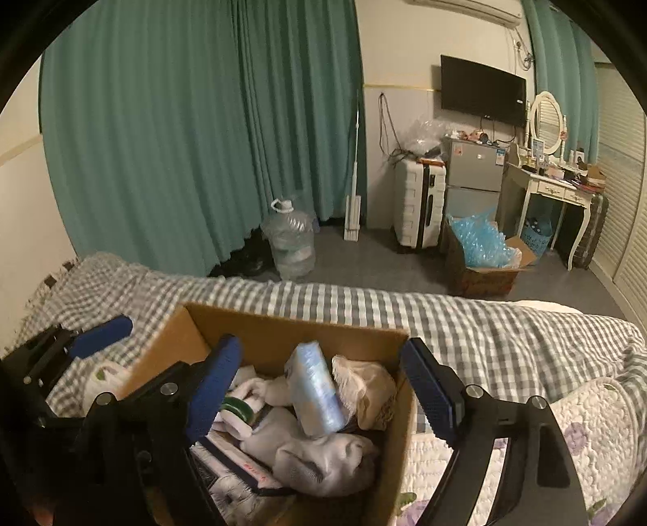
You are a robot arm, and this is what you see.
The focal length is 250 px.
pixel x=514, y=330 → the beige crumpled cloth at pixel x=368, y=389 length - 10.2 inches
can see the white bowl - false
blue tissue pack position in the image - x=316, y=393
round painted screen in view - false
